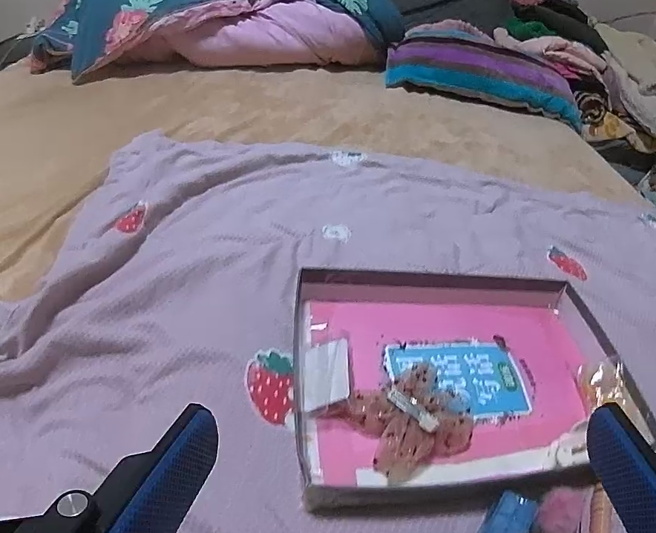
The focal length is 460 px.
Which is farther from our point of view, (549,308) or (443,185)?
(443,185)

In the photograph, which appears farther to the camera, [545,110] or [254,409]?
[545,110]

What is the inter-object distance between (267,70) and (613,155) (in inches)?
54.39

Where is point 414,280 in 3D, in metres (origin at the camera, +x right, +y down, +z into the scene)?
(0.088, 0.014, 0.461)

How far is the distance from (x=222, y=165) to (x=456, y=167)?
409 mm

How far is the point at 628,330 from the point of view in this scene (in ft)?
1.491

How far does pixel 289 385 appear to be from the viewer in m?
0.372

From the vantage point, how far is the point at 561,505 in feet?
0.848

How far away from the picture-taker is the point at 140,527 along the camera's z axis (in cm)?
7.1

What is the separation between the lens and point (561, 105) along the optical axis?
118.9 cm

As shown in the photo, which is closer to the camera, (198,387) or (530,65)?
(198,387)

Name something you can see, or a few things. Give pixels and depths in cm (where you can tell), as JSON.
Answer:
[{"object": "lilac blanket", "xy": [178, 296], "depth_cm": 42.4}, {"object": "lace bow clip", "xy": [415, 425]}, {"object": "shallow tray", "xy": [612, 351], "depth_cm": 38.7}]

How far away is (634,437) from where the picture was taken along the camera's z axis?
0.262 feet

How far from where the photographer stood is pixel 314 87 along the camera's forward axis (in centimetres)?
111.7

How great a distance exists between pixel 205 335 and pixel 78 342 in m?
0.119

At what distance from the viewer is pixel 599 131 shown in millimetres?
1535

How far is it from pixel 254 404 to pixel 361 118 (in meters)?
0.737

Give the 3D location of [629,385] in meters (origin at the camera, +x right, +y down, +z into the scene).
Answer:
(0.282, 0.113, 0.353)
